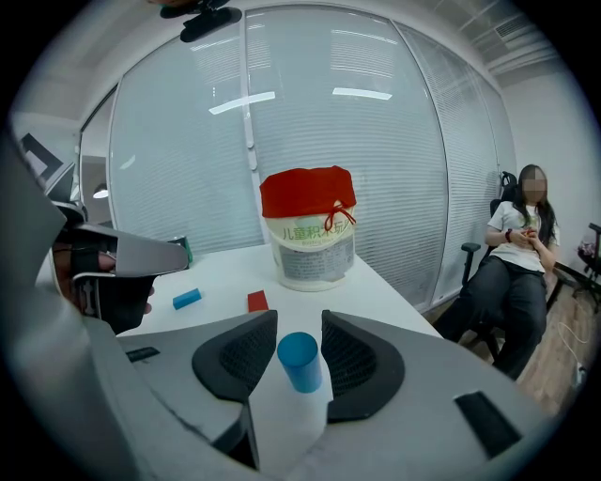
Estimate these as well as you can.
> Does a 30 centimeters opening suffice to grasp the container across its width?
yes
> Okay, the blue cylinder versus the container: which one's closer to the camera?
the blue cylinder
